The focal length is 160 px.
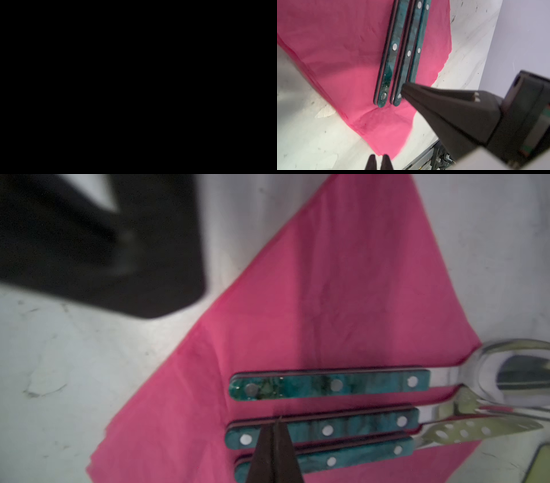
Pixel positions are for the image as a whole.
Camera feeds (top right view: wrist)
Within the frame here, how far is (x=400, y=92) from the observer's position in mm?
178

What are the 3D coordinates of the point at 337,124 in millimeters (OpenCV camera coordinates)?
(-65, 32, 127)

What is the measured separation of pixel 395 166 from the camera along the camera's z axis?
0.791 ft

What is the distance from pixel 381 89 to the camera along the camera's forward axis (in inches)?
5.93

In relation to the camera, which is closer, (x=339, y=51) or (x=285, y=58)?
(x=285, y=58)

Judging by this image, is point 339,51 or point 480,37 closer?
point 339,51

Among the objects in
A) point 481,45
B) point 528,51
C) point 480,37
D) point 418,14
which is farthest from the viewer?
point 528,51

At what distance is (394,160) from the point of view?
0.762ft

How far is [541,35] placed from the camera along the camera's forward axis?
0.615 metres

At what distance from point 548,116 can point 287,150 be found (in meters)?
0.159

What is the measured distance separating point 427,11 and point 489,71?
0.584 metres

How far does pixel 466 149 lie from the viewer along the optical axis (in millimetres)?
123

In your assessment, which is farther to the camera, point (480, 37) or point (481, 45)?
point (481, 45)

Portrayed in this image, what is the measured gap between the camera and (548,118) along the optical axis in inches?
4.14

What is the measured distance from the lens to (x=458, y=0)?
0.273 meters

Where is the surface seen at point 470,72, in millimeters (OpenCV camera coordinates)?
(154, -35, 488)

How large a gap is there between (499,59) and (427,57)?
0.543 m

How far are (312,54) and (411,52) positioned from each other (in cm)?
10.9

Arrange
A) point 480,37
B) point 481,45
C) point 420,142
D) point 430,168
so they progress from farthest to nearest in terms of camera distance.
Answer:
point 481,45 > point 480,37 > point 430,168 > point 420,142

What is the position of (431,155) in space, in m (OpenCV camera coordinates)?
(0.035, 0.144, 0.375)

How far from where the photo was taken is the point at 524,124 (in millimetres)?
109

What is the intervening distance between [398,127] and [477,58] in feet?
1.275
